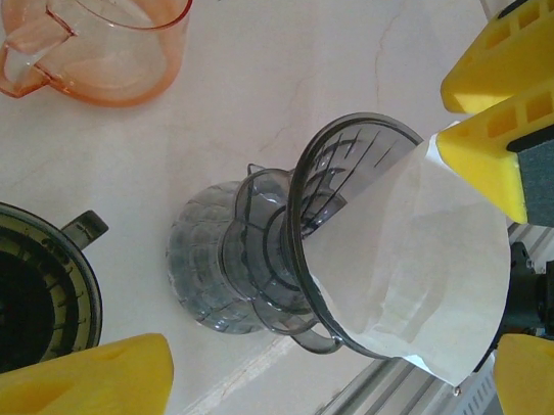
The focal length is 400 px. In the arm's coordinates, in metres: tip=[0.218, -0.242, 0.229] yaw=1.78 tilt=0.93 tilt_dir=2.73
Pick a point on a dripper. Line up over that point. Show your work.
Dripper: pixel (235, 257)
Spot straight below the gripper: (133, 328)
Gap right in the picture ≈ 0.024 m
Gap up in the picture ≈ 0.038 m
Picture right, in the arm's axes = (cos(yaw), sin(yaw)) = (cos(1.78), sin(1.78)) = (-0.208, 0.978)
Picture up, in the arm's axes = (-sin(yaw), cos(yaw)) = (-0.978, -0.208)
Move = gap right * picture right + gap up * picture up = 0.024 * (-0.208, 0.978) + 0.038 * (-0.978, -0.208) = (-0.042, 0.016) m
Goal = tip + move = (0.218, -0.242) + (-0.042, 0.016) = (0.176, -0.226) m
Length of the move = sqrt((-0.042)^2 + 0.016^2) = 0.045 m
Lined up before moving (within 0.02 m)? 0.045 >= 0.02, so no
